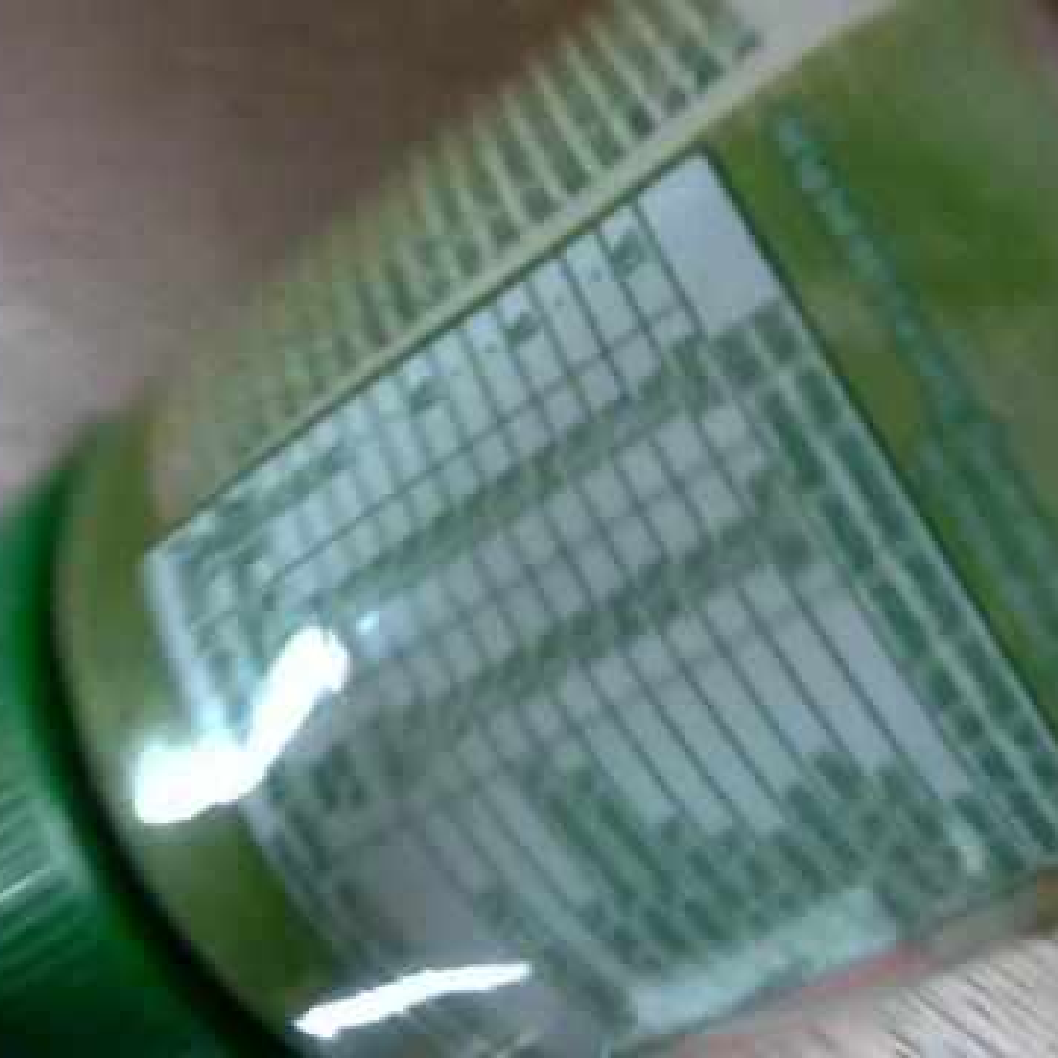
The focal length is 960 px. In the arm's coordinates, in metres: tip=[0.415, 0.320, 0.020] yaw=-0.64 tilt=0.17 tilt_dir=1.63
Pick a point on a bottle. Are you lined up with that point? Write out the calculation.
Bottle: pixel (692, 618)
Spot straight below the gripper: (674, 751)
Error right in the picture: about 0.006 m
Error up in the picture: about 0.038 m
Picture right, in the arm's axes = (cos(yaw), sin(yaw)) = (cos(-0.64), sin(-0.64)) = (0.802, -0.597)
Picture up, in the arm's axes = (-sin(yaw), cos(yaw)) = (0.597, 0.802)
Move = error right * picture right + error up * picture up = 0.006 * (0.802, -0.597) + 0.038 * (0.597, 0.802) = (0.027, 0.027) m
New position = tip + move = (0.415, 0.320) + (0.027, 0.027) = (0.442, 0.347) m
Length of the move = sqrt(0.027^2 + 0.027^2) = 0.038 m
Lined up (within 0.02 m)? 0.038 >= 0.02, so no
